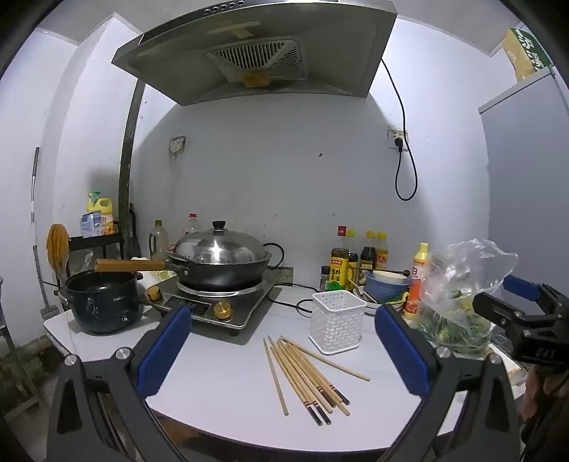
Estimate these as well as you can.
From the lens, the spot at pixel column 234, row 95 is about 83 cm away.
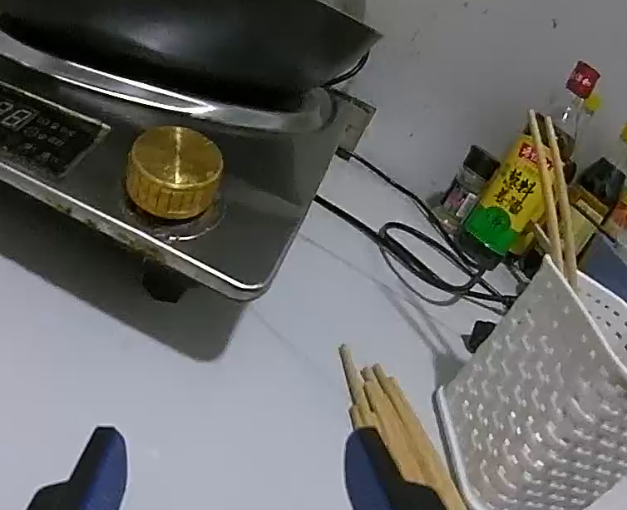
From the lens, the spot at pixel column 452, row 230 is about 60 cm away.
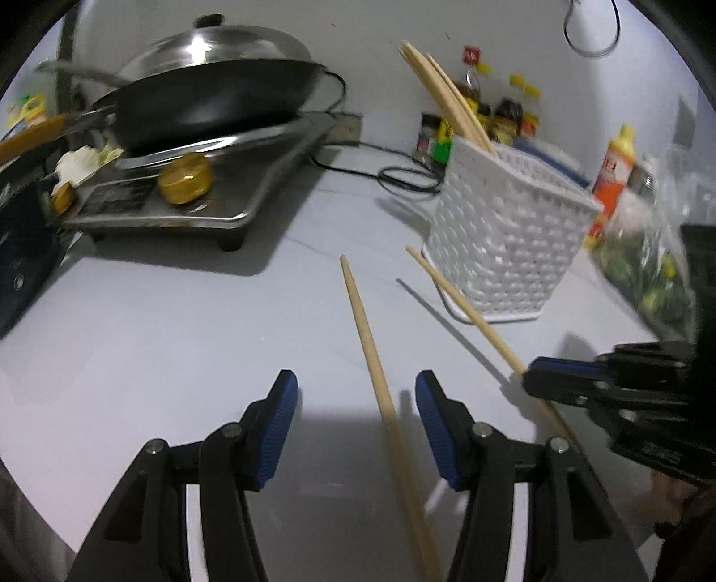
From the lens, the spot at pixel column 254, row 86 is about 19 cm away.
